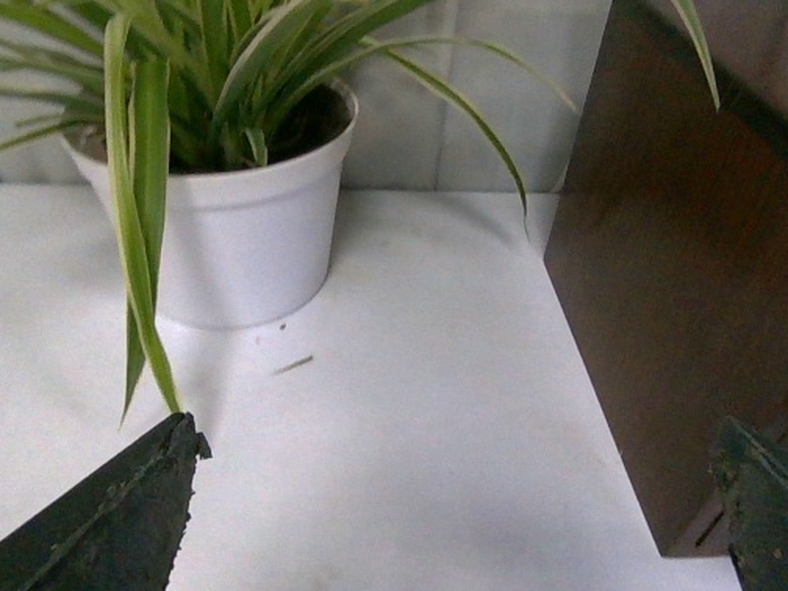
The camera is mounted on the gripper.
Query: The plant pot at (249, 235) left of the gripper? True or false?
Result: true
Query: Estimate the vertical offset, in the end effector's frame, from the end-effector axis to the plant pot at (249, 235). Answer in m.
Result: down by 0.073 meters
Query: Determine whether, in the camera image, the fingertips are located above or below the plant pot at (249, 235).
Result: below
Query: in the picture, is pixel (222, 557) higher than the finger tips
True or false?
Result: false
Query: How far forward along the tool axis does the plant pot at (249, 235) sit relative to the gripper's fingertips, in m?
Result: approx. 0.267 meters
